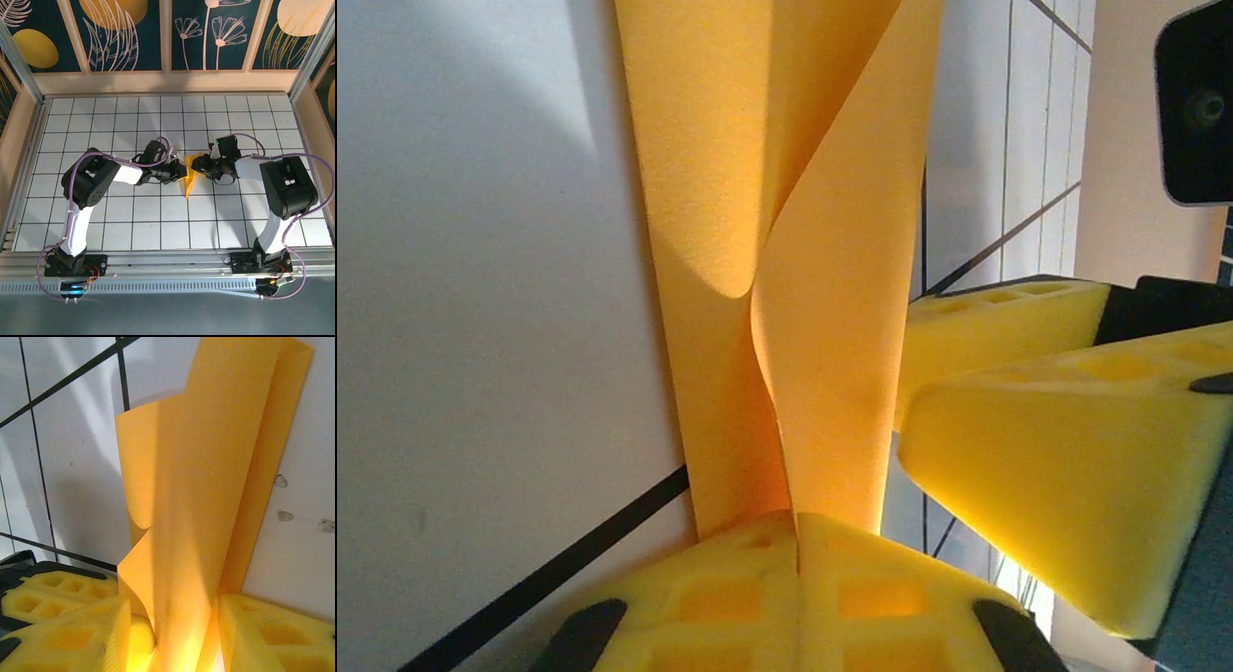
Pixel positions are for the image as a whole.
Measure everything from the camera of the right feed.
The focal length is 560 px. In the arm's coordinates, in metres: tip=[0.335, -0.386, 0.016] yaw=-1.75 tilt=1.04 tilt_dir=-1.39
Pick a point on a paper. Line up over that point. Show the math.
Paper: pixel (842, 282)
Spot straight below the gripper: (791, 541)
Error right in the image ≈ 0.007 m
Error up in the image ≈ 0.043 m
Image right, in the arm's axes = (cos(yaw), sin(yaw)) = (cos(-1.75), sin(-1.75)) = (-0.178, -0.984)
Image up, in the arm's axes = (-sin(yaw), cos(yaw)) = (0.984, -0.178)
Move = error right · image right + error up · image up = 0.007 · (-0.178, -0.984) + 0.043 · (0.984, -0.178) = (0.041, -0.015) m
Goal = tip + move = (0.335, -0.386) + (0.041, -0.015) = (0.376, -0.401) m
Distance to move = √(0.041² + (-0.015)²) = 0.044 m
Lined up before the move (within 0.02 m)? 0.044 ≥ 0.02, so no
